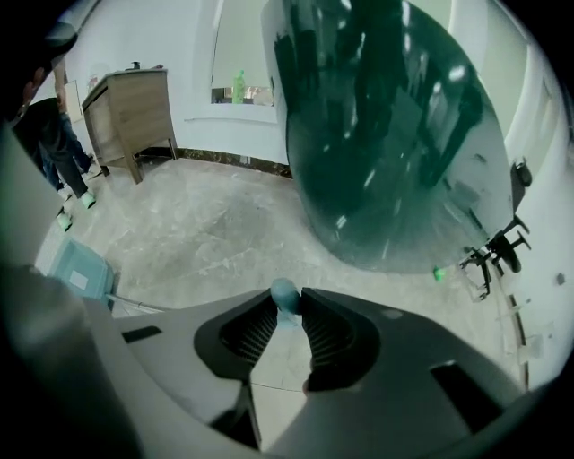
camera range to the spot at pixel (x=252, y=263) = 19 inches
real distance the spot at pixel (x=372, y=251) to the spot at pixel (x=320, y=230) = 8 inches
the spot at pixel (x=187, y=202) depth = 25 inches
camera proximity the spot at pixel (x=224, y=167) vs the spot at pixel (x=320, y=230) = The spot at pixel (x=320, y=230)
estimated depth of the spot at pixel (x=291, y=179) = 37 inches
